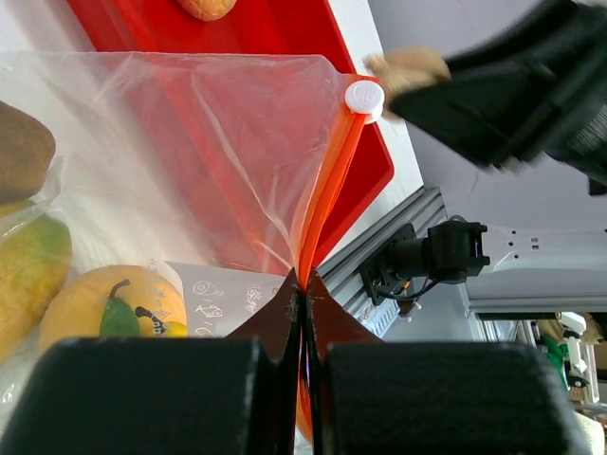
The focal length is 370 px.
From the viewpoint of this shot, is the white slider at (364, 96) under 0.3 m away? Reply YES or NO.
YES.
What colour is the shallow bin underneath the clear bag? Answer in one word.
Red
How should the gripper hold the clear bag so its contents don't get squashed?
Pinch it gently by the empty plastic near its edge, keeping clear of the items inside.
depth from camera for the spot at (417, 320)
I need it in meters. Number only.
0.668
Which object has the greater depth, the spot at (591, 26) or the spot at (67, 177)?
spot at (67, 177)
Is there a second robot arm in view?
Yes, another robot arm with a black gripper is on the right.
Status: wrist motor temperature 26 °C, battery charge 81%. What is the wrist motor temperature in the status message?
The wrist motor temperature is 26 °C.
